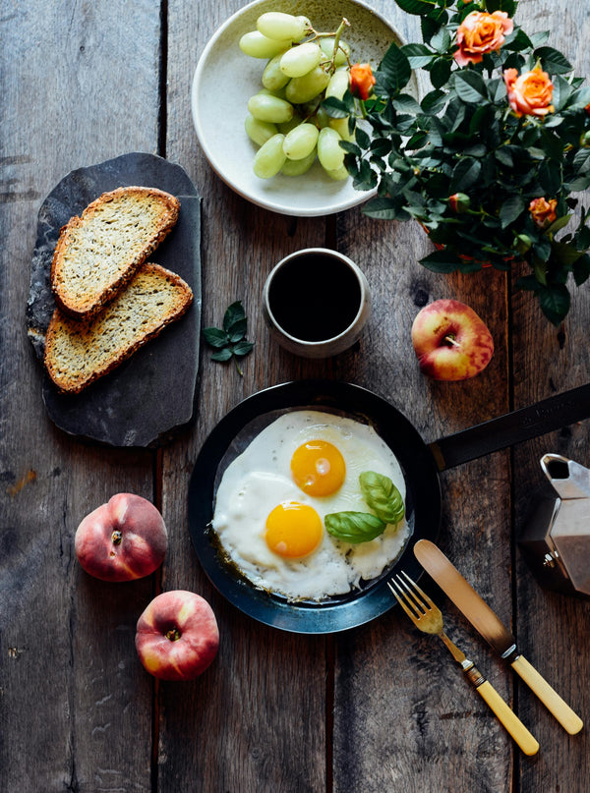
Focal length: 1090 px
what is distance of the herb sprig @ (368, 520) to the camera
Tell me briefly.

The herb sprig @ (368, 520) has a depth from the camera of 848 millimeters.

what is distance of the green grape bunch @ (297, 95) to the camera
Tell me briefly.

The green grape bunch @ (297, 95) has a depth from the camera of 859 millimeters.

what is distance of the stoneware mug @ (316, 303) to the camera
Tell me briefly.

The stoneware mug @ (316, 303) has a depth from the camera of 845 millimeters.

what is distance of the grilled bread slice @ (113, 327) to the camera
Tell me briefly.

The grilled bread slice @ (113, 327) has a depth from the camera of 888 millimeters.

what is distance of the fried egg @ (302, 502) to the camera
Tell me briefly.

The fried egg @ (302, 502) has a depth from the camera of 873 millimeters.

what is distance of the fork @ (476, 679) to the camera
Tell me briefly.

The fork @ (476, 679) has a depth from the camera of 861 millimeters.

